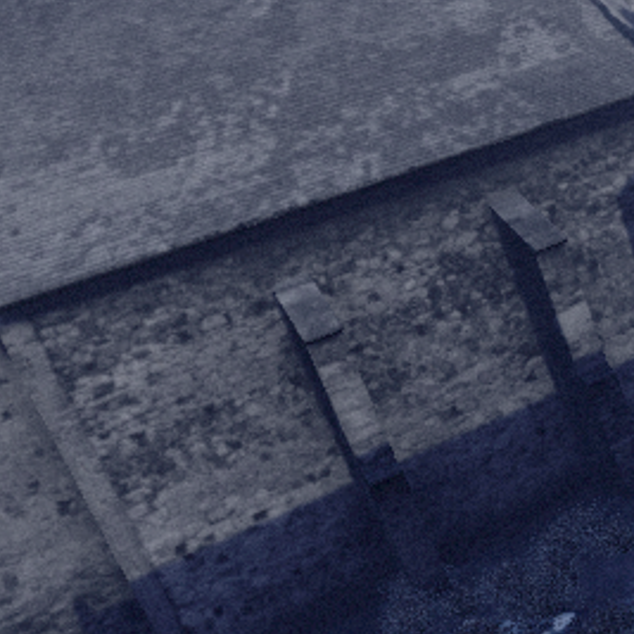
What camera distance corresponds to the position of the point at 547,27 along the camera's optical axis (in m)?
16.5

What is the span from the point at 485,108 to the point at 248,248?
17.0ft

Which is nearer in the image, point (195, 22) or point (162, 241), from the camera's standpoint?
point (162, 241)

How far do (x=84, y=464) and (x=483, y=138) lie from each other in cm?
879

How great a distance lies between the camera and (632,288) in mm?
14684

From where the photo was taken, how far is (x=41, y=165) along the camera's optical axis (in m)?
15.1

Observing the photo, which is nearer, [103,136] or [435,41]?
[103,136]

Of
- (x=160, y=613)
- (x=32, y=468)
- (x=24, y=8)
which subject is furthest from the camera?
(x=24, y=8)

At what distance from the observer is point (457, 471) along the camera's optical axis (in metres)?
13.7

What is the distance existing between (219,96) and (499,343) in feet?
22.4

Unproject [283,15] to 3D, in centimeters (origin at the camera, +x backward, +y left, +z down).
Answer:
(-1712, 40, -572)

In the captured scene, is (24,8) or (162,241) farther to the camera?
(24,8)

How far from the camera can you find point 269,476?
527 inches

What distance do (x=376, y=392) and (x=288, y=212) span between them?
131 inches

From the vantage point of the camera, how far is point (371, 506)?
13148mm

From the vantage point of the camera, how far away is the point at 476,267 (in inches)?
566

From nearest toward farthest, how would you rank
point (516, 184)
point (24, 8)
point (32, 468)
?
point (32, 468), point (516, 184), point (24, 8)

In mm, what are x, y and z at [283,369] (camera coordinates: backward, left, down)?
(-13697, 496, 970)

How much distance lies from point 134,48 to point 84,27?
1.10m

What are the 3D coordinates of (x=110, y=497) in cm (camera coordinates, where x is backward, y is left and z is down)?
(-1308, 326, 302)

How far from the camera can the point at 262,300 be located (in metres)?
13.8

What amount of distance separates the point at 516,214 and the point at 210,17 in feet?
23.9

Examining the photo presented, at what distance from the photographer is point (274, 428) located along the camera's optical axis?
1353 centimetres
